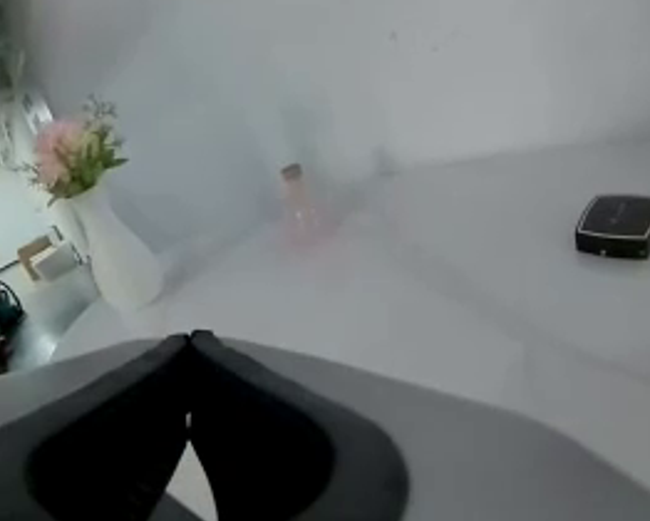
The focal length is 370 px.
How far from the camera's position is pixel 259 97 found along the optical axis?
0.751 meters

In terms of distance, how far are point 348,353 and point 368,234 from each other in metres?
0.205

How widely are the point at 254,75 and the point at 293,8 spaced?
19.5 centimetres

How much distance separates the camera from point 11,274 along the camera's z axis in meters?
3.042

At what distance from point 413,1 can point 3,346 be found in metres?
3.255

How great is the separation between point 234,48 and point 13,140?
10.674 feet

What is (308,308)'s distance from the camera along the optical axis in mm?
416

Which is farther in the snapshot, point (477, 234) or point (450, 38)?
point (450, 38)

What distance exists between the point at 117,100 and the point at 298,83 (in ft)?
3.145

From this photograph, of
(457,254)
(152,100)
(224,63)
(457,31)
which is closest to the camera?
(457,254)

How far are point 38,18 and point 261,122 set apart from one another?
169.3 centimetres

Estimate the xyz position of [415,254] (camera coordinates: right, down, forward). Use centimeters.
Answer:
(9.7, -0.5, 42.7)

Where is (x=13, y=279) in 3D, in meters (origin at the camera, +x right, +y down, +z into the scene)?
(-3.075, 0.395, 3.042)

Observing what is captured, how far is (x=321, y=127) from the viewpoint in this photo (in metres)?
0.709

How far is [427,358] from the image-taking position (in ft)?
0.996

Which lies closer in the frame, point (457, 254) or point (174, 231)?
point (457, 254)

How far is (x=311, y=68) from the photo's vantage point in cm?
63.1

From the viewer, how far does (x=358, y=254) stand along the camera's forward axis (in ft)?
1.555

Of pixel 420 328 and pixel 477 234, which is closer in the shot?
pixel 420 328

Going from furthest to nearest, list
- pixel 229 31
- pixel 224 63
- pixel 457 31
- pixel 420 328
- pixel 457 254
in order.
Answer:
pixel 224 63
pixel 229 31
pixel 457 31
pixel 457 254
pixel 420 328

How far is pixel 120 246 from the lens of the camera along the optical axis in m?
0.497

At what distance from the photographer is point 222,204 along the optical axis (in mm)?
1124

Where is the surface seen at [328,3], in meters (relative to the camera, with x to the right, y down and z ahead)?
(0.030, -0.406, 0.527)
